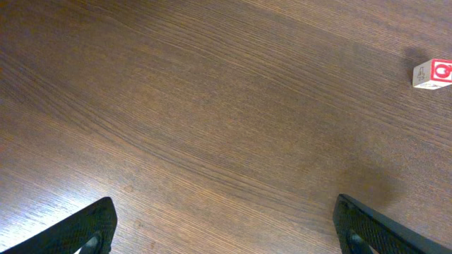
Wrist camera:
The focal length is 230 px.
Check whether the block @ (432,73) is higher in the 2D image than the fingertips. Yes
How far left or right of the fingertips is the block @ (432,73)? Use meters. Right by 0.267 m
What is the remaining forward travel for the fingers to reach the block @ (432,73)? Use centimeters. 22.4 cm
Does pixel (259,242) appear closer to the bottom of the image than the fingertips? Yes
